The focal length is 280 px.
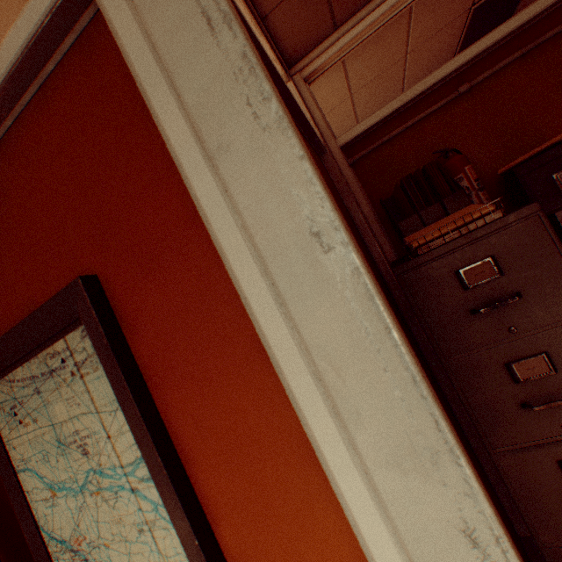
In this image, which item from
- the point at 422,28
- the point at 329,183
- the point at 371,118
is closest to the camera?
the point at 329,183

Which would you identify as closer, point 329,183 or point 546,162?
point 546,162

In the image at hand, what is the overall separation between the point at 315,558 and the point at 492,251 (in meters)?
1.27

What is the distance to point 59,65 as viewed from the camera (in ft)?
2.31

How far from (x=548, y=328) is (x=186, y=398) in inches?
56.8

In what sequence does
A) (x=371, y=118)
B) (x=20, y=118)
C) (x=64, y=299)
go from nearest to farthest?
(x=64, y=299)
(x=20, y=118)
(x=371, y=118)

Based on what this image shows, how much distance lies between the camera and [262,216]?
0.48 metres

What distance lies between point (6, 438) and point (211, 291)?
945 mm

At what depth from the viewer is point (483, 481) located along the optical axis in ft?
4.73

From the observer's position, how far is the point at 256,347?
595mm

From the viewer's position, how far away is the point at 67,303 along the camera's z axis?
2.37ft

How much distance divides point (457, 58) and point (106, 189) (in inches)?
84.0

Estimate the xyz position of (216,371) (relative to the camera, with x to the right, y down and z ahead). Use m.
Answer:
(-0.15, 0.20, 0.64)

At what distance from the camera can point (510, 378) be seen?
4.08 feet

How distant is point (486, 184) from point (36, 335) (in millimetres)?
2337

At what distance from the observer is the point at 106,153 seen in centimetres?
68

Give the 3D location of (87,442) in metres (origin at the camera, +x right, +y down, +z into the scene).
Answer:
(-0.54, 0.45, 0.78)

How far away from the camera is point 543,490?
1.25 metres

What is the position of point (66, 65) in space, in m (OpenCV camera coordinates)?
(-0.53, -0.53, 0.70)

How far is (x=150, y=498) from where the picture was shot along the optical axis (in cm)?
71

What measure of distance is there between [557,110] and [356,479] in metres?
2.28

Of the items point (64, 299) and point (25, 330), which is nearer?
point (64, 299)

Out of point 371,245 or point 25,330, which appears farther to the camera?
point 371,245
